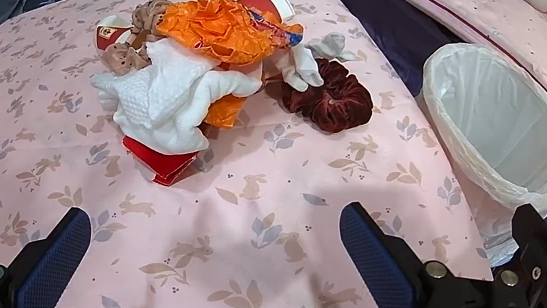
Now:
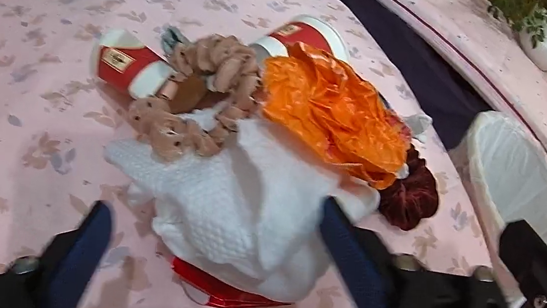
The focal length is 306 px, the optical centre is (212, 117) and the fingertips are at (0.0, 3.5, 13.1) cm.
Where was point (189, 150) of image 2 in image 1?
[133, 67]
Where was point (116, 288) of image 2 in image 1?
[97, 176]
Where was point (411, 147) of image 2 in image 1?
[336, 64]
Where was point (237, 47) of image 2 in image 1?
[159, 1]
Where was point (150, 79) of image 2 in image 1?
[123, 40]
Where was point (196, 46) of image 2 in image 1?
[141, 8]
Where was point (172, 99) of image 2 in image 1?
[131, 44]
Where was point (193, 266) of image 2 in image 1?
[136, 142]
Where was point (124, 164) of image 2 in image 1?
[97, 82]
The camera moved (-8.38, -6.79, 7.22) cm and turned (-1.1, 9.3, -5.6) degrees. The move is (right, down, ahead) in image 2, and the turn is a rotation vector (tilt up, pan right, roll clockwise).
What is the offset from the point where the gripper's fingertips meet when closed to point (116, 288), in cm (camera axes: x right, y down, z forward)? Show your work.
In image 1: (97, 176)
Lens distortion: too large to triangulate
Depth: about 15.5 cm
Right of the camera: about -5.8 cm
Down from the camera: about 10.2 cm
From the fingertips = (right, down, depth) - fingertips = (-5.8, 10.2, 15.5) - (0.0, 3.5, 13.1) = (-5.8, 6.7, 2.4) cm
Would closing now pinch that exact spot? no
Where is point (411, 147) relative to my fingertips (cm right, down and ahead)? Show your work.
In image 1: (336, 64)
Lens distortion: too large to triangulate
Depth: about 21.0 cm
Right of the camera: about 16.2 cm
Down from the camera: about 2.4 cm
From the fingertips = (right, down, depth) - fingertips = (16.2, 2.4, 21.0) - (0.0, 3.5, 13.1) = (16.2, -1.1, 7.9) cm
Would closing now pinch that exact spot? no
